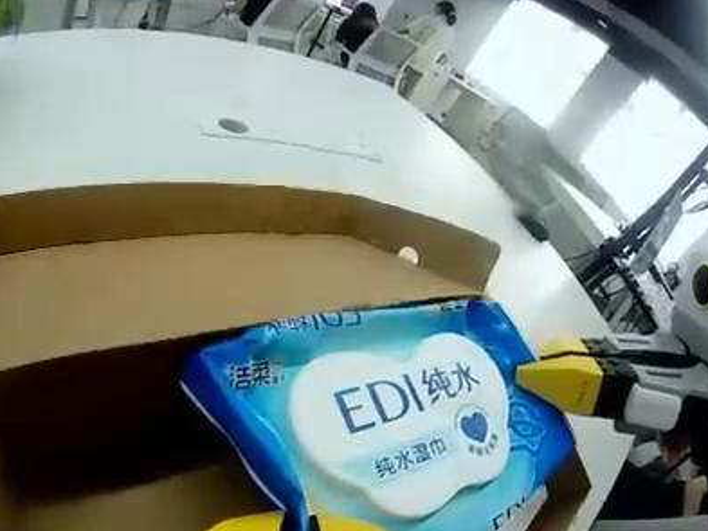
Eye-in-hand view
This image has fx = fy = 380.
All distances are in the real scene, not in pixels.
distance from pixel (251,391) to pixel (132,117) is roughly 41.0 cm
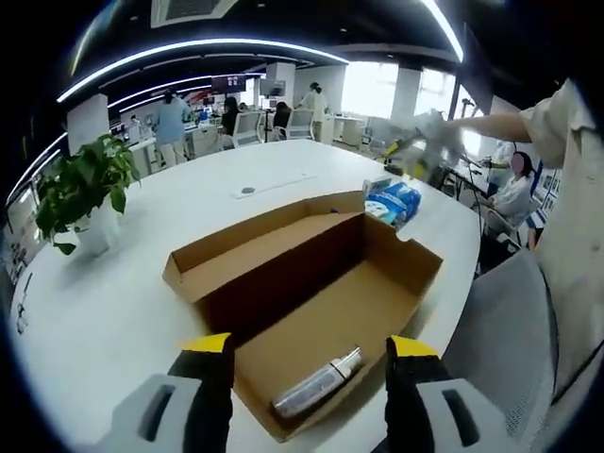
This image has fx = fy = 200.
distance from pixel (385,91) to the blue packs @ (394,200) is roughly 489.6 cm
